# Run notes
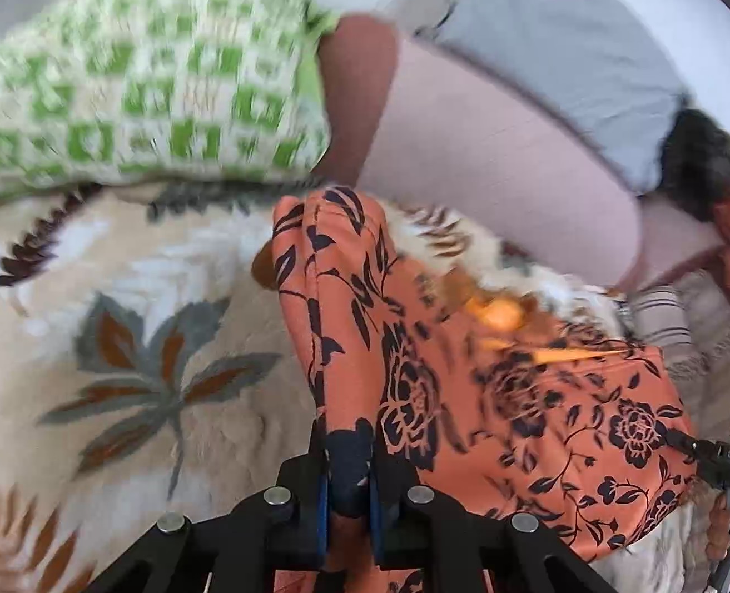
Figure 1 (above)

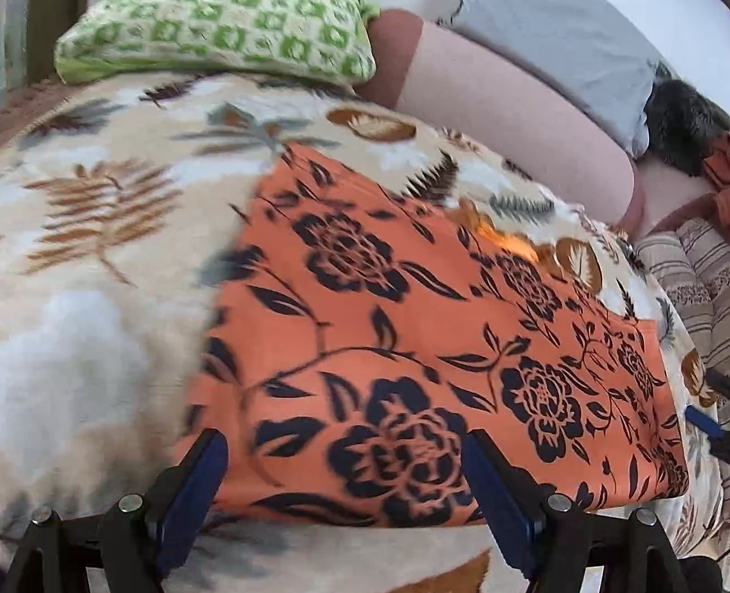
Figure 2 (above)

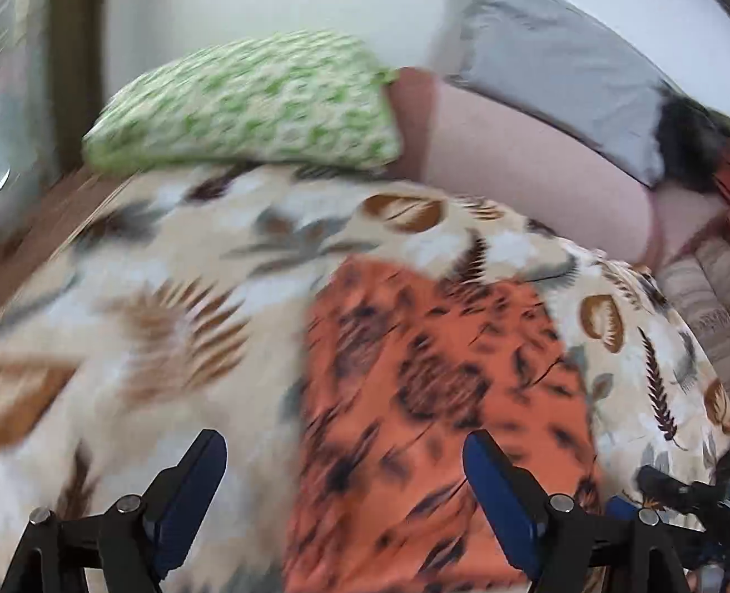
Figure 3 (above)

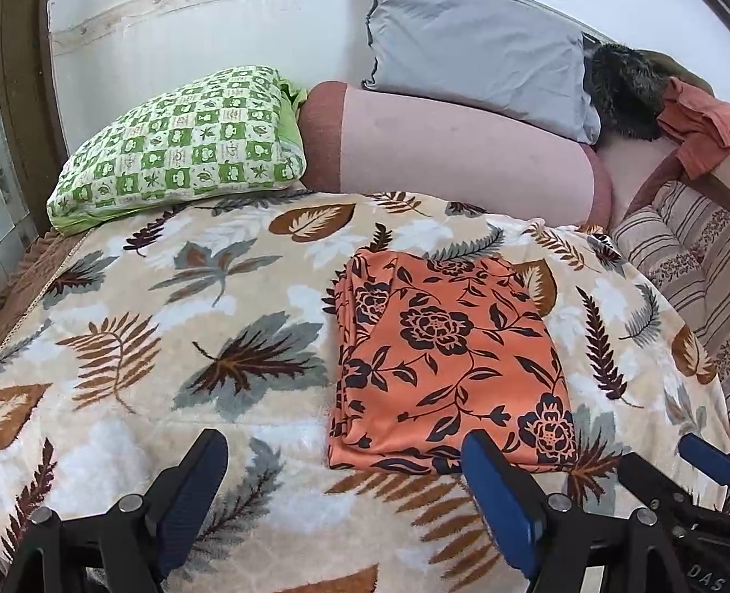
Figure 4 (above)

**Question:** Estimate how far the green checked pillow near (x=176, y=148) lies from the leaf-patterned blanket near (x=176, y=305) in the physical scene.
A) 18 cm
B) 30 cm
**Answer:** B) 30 cm

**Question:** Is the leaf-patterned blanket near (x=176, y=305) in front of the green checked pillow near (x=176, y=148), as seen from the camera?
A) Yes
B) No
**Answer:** A) Yes

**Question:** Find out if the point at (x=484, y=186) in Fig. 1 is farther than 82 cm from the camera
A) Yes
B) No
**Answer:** B) No

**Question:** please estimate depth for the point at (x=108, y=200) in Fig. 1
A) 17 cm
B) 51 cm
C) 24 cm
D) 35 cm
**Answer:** C) 24 cm

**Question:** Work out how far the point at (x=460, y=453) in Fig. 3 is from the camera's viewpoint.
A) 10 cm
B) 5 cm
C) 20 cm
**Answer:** C) 20 cm

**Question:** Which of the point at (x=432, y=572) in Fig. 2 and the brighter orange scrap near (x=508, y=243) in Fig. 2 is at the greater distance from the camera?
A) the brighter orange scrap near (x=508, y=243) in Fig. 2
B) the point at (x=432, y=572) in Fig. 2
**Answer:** A) the brighter orange scrap near (x=508, y=243) in Fig. 2

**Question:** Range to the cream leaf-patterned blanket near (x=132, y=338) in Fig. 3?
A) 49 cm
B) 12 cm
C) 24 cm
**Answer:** C) 24 cm

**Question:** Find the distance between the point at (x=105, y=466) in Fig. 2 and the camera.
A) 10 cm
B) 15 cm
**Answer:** A) 10 cm

